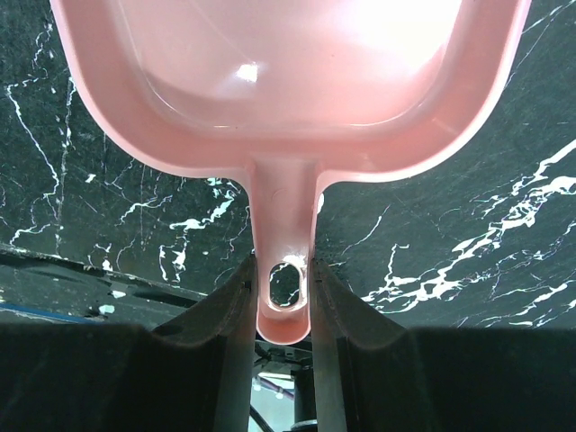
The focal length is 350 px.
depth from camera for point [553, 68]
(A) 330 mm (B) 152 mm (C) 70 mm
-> (B) 152 mm
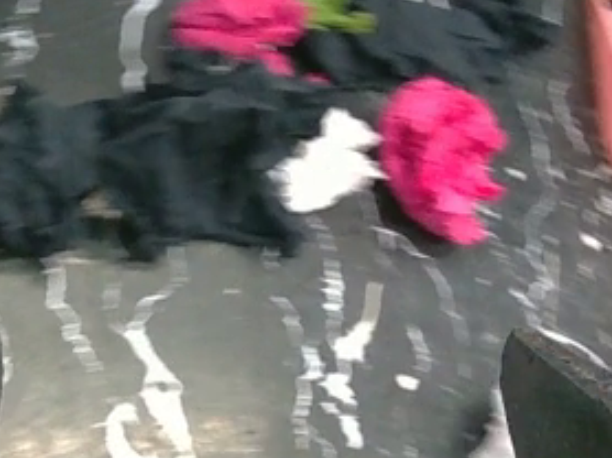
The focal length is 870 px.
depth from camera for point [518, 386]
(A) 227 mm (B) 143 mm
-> (B) 143 mm
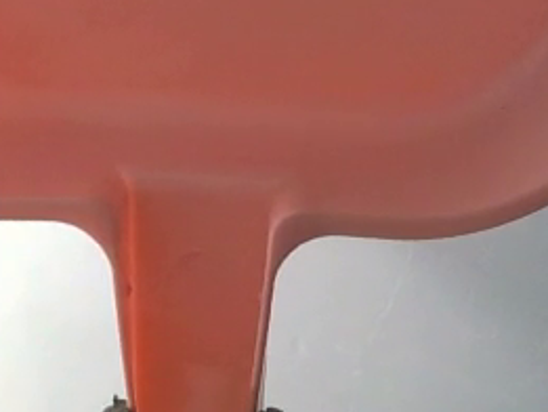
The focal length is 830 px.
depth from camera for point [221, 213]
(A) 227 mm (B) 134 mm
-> (B) 134 mm
